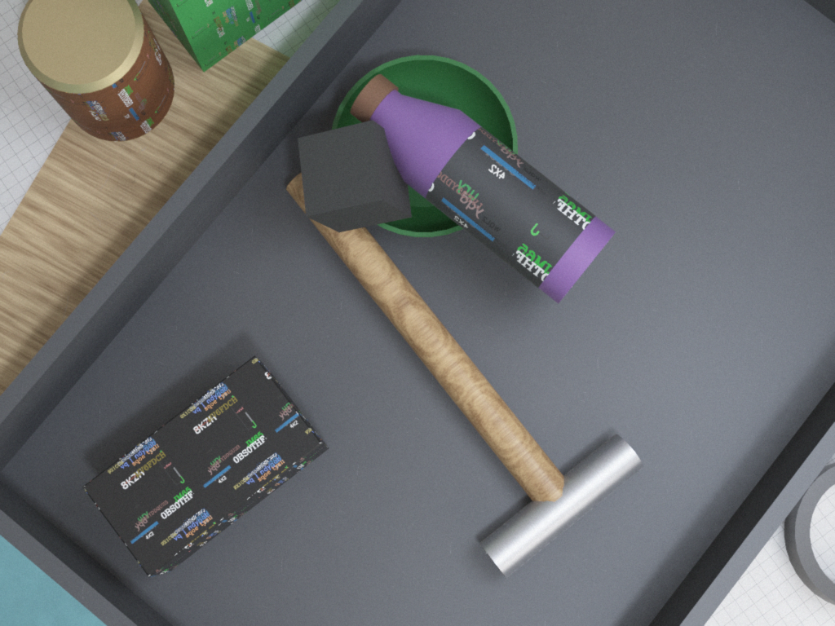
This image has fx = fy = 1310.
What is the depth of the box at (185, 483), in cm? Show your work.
Physical span ≈ 12.7 cm
Endpoints: (118, 535), (293, 402)
Apparent span = sqrt((293 - 118)^2 + (535 - 402)^2) = 220 px
Distance = focal length * physical span / apparent span = 1310 * 12.7 / 220 = 75.6 cm
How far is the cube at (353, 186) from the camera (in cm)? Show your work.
Physical span ≈ 6.4 cm
Endpoints: (341, 128), (362, 227)
Apparent span = sqrt((362 - 341)^2 + (227 - 128)^2) = 101 px
Distance = focal length * physical span / apparent span = 1310 * 6.4 / 101 = 83.0 cm
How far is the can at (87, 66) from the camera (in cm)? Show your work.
Physical span ≈ 7.0 cm
Endpoints: (46, 89), (151, 32)
Apparent span = sqrt((151 - 46)^2 + (89 - 32)^2) = 119 px
Distance = focal length * physical span / apparent span = 1310 * 7.0 / 119 = 77.1 cm
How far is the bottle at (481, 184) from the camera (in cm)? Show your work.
Physical span ≈ 17.0 cm
Endpoints: (362, 90), (586, 267)
Apparent span = sqrt((586 - 362)^2 + (267 - 90)^2) = 285 px
Distance = focal length * physical span / apparent span = 1310 * 17.0 / 285 = 78.1 cm
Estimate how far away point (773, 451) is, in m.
0.836
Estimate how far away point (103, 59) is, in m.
0.761
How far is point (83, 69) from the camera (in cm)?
76.0
